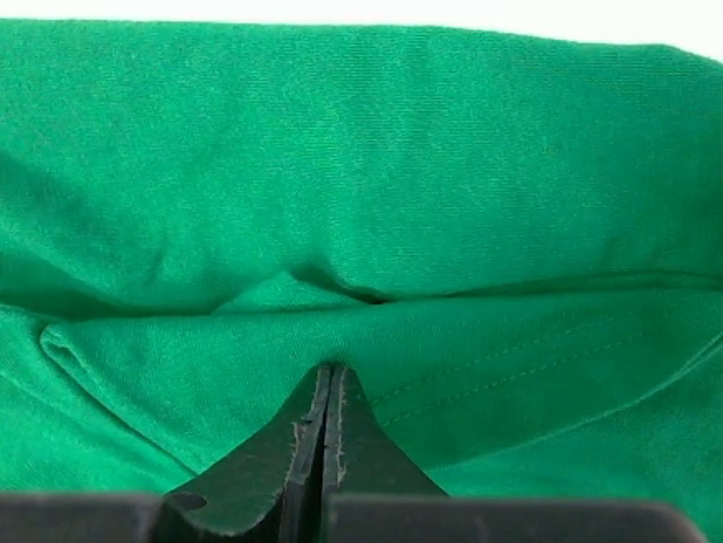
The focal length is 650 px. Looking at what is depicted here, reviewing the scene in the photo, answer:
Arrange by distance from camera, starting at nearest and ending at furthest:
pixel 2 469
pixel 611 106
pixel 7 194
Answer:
pixel 611 106 → pixel 7 194 → pixel 2 469

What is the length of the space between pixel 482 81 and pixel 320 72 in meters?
0.03

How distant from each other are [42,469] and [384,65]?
0.472 ft

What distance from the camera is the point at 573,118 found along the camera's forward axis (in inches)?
5.34

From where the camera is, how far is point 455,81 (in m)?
0.14

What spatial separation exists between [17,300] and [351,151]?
0.308ft

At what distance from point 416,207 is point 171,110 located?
5.9 cm

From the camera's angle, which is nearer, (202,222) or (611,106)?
(611,106)

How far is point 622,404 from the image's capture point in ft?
0.46

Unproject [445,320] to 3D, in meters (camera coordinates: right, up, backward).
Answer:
(0.019, -0.011, -0.148)

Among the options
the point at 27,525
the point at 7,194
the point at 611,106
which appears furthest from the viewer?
the point at 7,194

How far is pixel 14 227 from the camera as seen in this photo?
158 mm

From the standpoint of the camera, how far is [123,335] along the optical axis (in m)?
0.15

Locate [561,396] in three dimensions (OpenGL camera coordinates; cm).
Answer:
(4.5, -2.8, -14.5)

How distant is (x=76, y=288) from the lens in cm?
16.5

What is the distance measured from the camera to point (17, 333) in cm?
15.3

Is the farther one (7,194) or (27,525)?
(7,194)

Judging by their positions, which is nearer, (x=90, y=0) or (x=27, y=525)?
(x=27, y=525)

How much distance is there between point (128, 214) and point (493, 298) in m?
0.09

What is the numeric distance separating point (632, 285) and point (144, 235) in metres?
0.12

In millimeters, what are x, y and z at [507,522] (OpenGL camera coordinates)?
(7, -13, -32)

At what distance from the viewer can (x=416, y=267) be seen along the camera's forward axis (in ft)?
0.49

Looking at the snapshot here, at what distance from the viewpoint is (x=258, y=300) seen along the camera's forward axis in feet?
0.50
